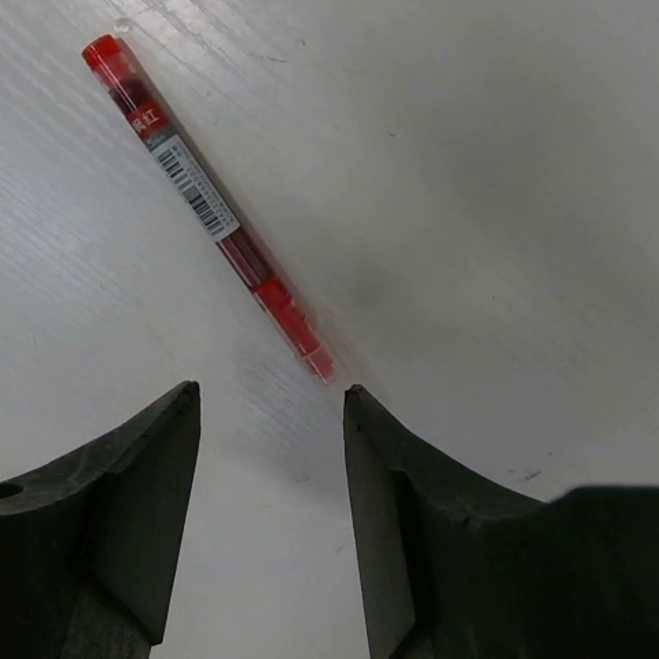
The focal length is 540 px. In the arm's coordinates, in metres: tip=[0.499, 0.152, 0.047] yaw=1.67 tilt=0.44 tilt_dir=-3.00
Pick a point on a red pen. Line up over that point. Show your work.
Red pen: pixel (106, 55)
Going straight down, the gripper lands at: (275, 349)
Error right in the picture ≈ -0.040 m
Error up in the picture ≈ 0.085 m
Picture right, in the arm's axes = (cos(yaw), sin(yaw)) = (cos(1.67), sin(1.67)) = (-0.099, 0.995)
Picture up, in the arm's axes = (-sin(yaw), cos(yaw)) = (-0.995, -0.099)
Move = error right * picture right + error up * picture up = -0.040 * (-0.099, 0.995) + 0.085 * (-0.995, -0.099) = (-0.081, -0.048) m
Goal = tip + move = (0.499, 0.152) + (-0.081, -0.048) = (0.418, 0.104) m
Distance to move = sqrt((-0.081)^2 + (-0.048)^2) = 0.094 m
Already lined up (within 0.02 m)? 0.094 >= 0.02, so no
